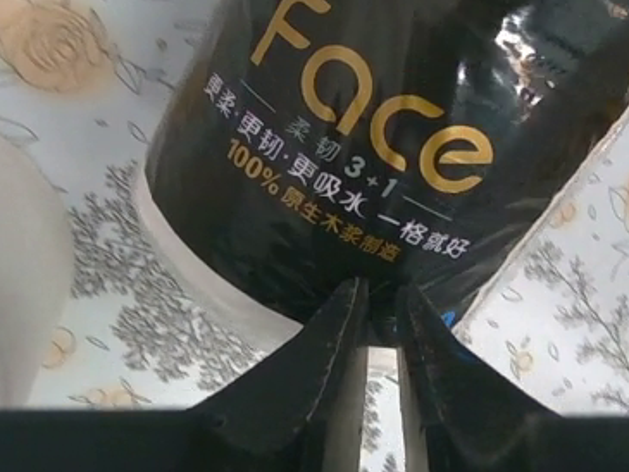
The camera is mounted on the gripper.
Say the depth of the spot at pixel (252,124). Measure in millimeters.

138 millimeters

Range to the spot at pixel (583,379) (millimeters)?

286 millimeters

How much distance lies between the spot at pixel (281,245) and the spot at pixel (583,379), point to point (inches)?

7.9 inches

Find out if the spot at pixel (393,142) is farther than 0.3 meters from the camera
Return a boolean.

False

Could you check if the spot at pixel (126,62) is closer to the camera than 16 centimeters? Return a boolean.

False

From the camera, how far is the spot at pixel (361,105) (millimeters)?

130 millimeters

